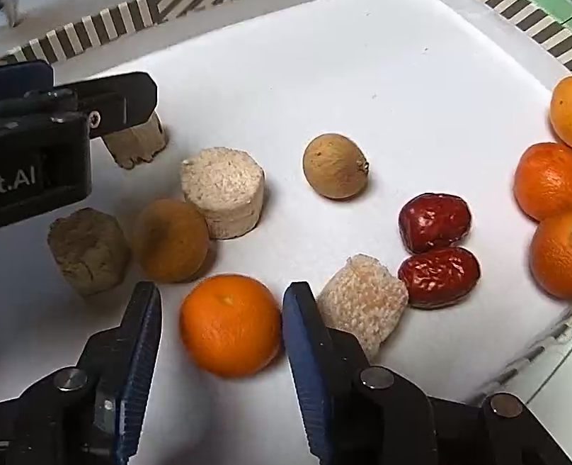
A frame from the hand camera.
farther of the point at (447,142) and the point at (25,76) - The point at (447,142).
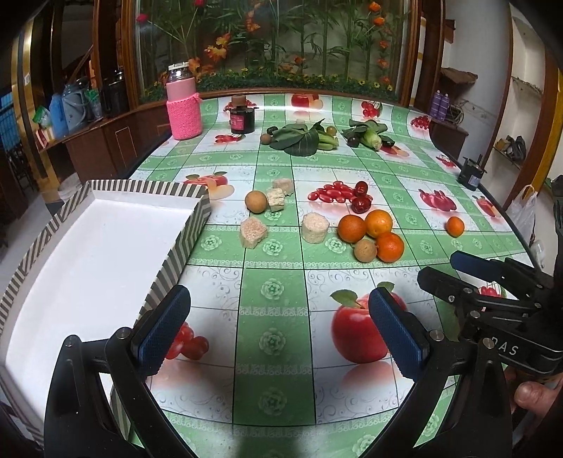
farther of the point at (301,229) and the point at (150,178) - The point at (150,178).
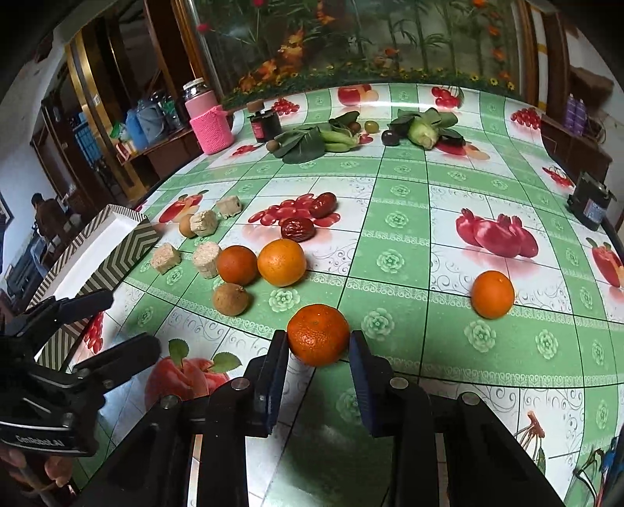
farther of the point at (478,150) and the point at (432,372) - The point at (478,150).
